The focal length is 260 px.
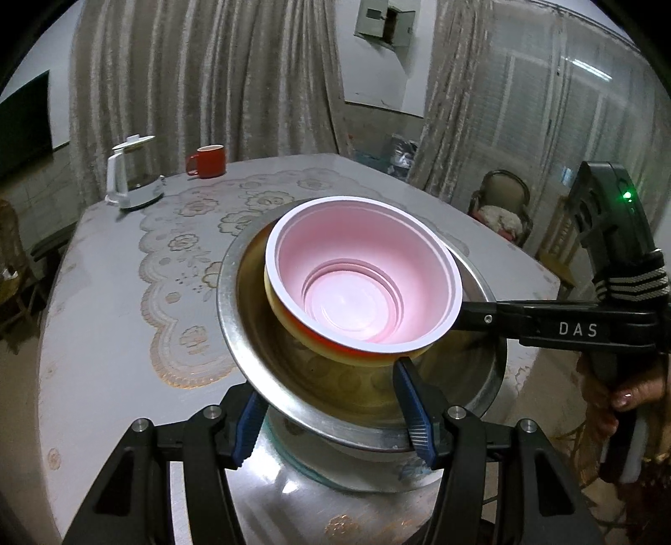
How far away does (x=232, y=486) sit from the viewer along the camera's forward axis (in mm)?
147

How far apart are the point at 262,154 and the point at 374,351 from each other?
6.690 feet

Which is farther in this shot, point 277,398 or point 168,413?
point 168,413

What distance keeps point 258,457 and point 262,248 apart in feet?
0.531

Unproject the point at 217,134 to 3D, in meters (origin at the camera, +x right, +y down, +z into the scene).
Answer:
(-0.826, -1.127, 1.448)

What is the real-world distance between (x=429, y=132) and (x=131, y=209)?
8.441ft

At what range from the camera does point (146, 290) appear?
287 millimetres

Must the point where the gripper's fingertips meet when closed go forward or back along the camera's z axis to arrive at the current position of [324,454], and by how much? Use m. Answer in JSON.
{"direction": "forward", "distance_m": 0.019}

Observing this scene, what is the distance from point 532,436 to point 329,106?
207.8cm

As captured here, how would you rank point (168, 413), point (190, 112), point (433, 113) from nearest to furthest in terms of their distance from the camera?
point (168, 413), point (190, 112), point (433, 113)

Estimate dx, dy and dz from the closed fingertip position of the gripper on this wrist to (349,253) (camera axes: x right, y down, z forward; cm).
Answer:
(1.2, -6.4, 5.9)

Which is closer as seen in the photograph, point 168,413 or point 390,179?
point 168,413

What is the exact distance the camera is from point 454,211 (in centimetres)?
63.8

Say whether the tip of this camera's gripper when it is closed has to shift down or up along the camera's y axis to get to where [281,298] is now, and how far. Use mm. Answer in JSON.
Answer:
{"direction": "up", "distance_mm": 32}

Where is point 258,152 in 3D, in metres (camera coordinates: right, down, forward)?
(-0.575, -1.068, 1.705)

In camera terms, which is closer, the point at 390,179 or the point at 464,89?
the point at 390,179

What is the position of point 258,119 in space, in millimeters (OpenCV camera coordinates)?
(-557, -1280, 1538)

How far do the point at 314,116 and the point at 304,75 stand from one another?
1.143ft

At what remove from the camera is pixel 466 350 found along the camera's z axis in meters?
0.154

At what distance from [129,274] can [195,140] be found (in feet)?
5.309

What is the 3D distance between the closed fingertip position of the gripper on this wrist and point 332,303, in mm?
52

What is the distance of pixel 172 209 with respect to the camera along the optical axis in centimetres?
47.2

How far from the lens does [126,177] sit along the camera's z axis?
404mm

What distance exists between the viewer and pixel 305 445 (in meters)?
0.153

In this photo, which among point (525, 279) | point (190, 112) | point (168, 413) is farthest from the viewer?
point (190, 112)

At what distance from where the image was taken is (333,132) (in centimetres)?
169.6

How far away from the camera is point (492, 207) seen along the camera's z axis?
5.760ft
